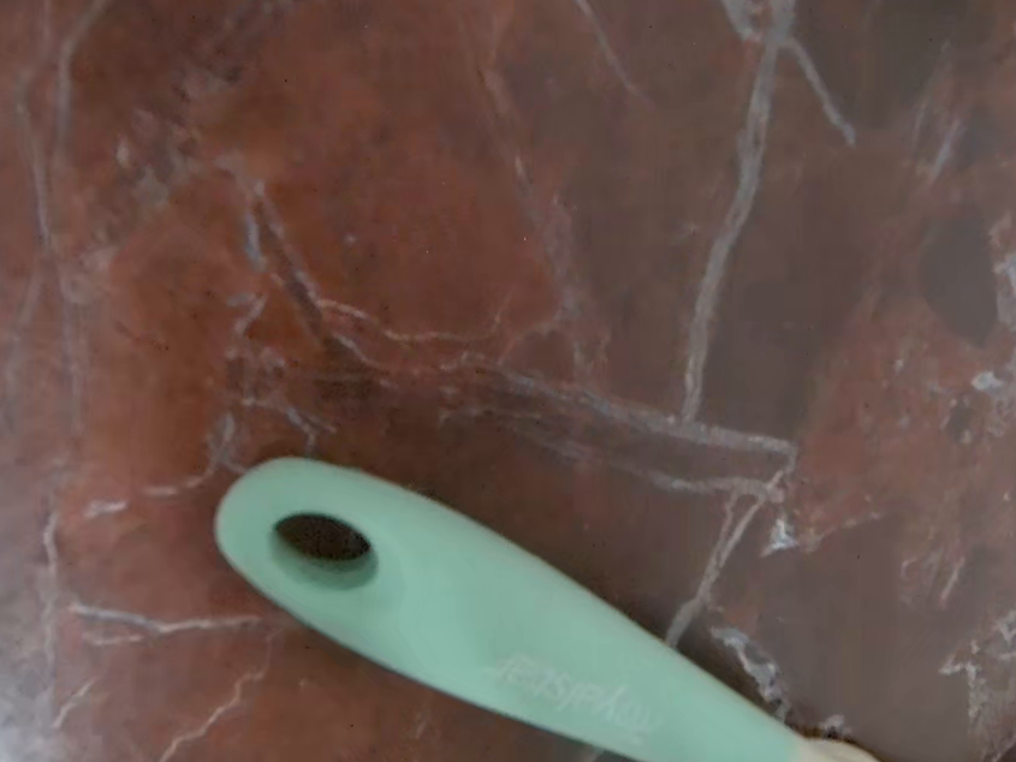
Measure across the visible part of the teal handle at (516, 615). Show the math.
Real span ≈ 2.2 cm
Edges: (471, 701), (544, 563)
Span in the image = √((544 − 471)² + (701 − 563)²) = 156 px
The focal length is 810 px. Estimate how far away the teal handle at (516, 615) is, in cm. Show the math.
Distance = focal length × real span ÷ span in the image = 810 × 2.2 ÷ 156 = 11.4 cm
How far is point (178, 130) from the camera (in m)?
0.080
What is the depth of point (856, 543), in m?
0.153
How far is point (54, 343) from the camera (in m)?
0.082
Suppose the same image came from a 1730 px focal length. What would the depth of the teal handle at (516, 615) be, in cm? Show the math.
Distance = focal length × real span ÷ span in the image = 1730 × 2.2 ÷ 156 = 24.4 cm
